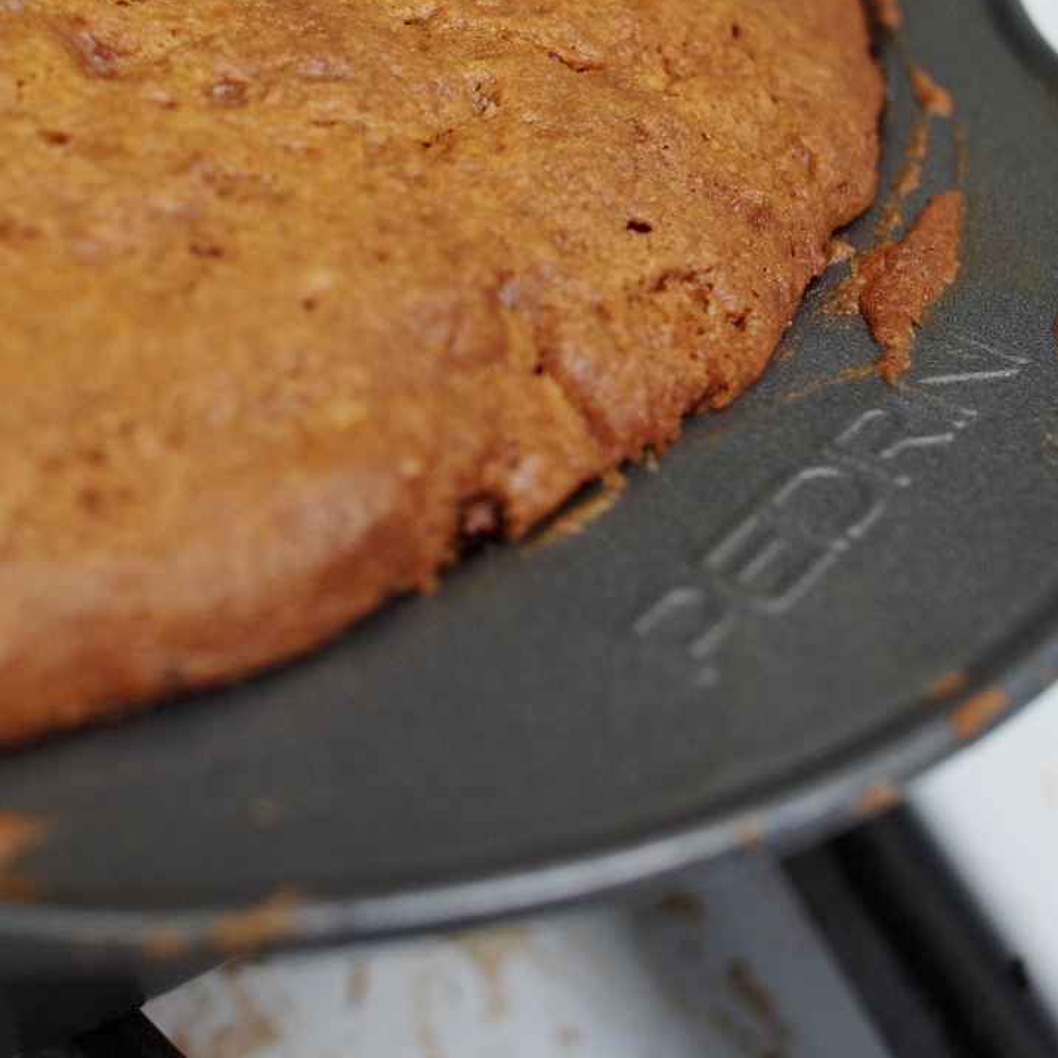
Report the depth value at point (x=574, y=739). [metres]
0.157 metres
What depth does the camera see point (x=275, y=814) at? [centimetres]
15.0 centimetres
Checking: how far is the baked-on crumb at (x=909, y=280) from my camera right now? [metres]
0.196 metres
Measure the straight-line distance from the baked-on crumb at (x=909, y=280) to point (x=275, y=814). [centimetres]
7.7 centimetres
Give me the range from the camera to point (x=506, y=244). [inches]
7.1 inches
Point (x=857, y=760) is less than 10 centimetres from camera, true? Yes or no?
no
